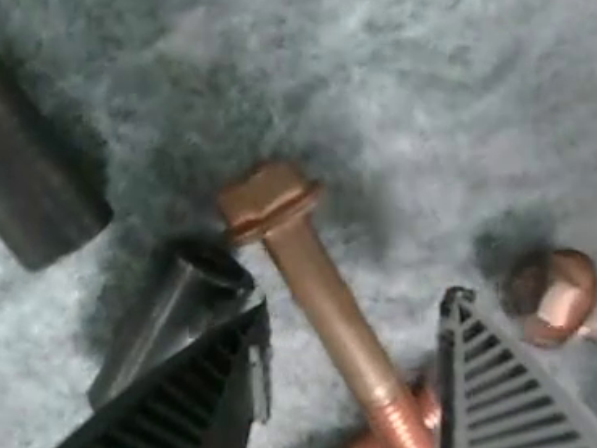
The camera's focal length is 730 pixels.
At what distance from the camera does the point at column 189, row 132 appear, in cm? Close to 12.7 centimetres.
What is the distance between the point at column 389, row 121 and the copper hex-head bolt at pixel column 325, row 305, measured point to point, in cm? Best guess: 3.5 centimetres.
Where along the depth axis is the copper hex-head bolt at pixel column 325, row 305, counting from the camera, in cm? Around 13.0 centimetres.
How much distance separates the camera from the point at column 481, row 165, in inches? 5.3 inches from the camera.
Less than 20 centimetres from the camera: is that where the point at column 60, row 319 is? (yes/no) Yes.
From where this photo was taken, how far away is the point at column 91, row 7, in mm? Maybe 120 millimetres.
